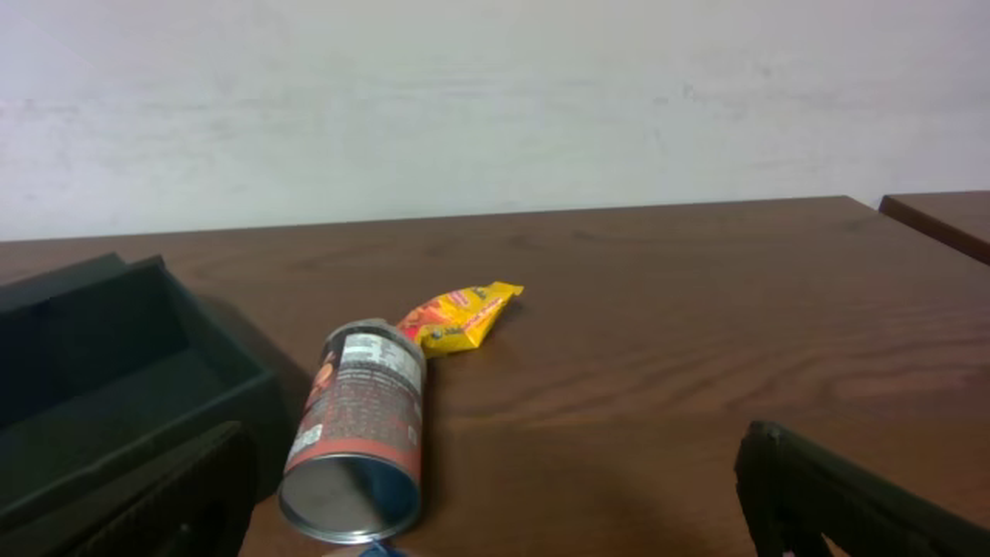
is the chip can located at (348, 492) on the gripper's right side No.
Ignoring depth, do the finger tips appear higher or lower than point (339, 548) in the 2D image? Higher.
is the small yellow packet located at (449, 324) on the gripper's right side No.
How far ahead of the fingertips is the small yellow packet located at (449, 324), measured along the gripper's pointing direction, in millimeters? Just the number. 255
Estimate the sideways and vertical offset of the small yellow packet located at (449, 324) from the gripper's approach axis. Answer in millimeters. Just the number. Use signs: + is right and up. -32, -117
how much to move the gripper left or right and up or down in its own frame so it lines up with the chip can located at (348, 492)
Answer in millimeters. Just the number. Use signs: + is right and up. -66, -117
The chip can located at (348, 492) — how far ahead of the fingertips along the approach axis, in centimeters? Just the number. 9.8
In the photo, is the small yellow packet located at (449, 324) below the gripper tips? No.
